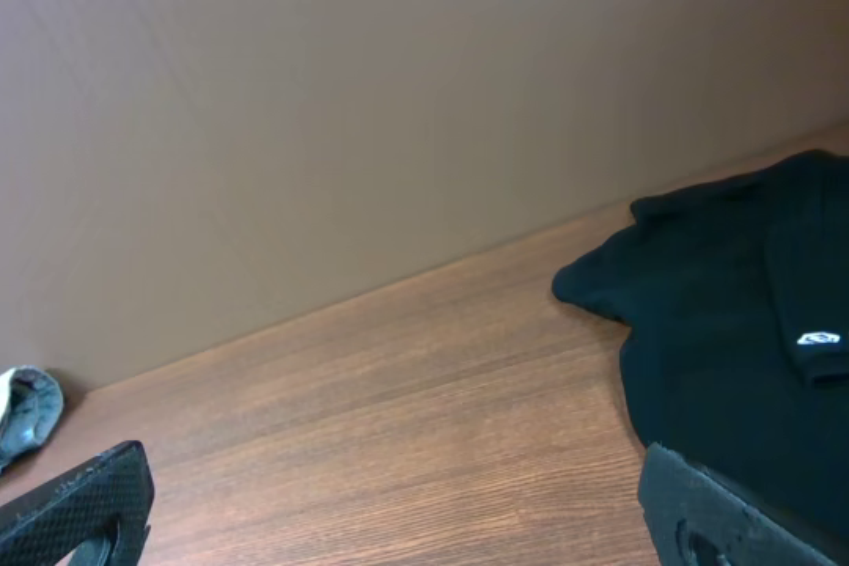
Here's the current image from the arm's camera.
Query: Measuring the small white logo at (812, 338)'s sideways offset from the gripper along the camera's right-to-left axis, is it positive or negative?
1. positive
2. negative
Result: 2
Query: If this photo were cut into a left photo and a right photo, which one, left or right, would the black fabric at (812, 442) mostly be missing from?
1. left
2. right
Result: 1
